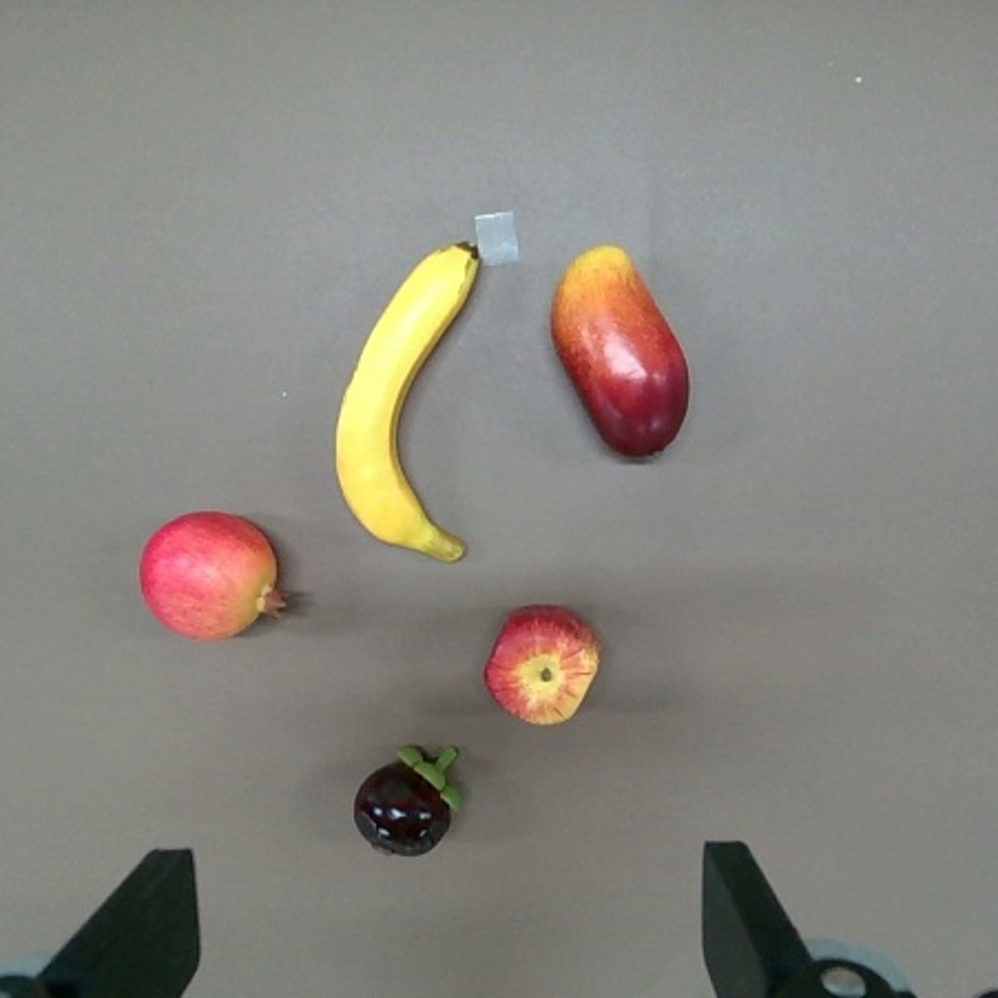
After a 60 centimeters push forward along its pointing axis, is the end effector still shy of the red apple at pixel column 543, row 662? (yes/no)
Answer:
no
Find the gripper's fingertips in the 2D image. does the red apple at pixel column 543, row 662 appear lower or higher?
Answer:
In the 2D image, the red apple at pixel column 543, row 662 appears higher than the gripper's fingertips.
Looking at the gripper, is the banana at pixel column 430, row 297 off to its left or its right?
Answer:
I'm going with left.
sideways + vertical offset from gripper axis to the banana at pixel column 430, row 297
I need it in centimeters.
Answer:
The in-plane displacement from the gripper axis to the banana at pixel column 430, row 297 amounts to 3.6 centimeters to the left and 17.3 centimeters up.
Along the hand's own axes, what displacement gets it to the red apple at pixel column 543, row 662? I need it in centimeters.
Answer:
Move 2.9 centimeters to the right, 3.7 centimeters down and 32.9 centimeters forward.
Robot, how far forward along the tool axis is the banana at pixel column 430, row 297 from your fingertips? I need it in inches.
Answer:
13.6 inches.
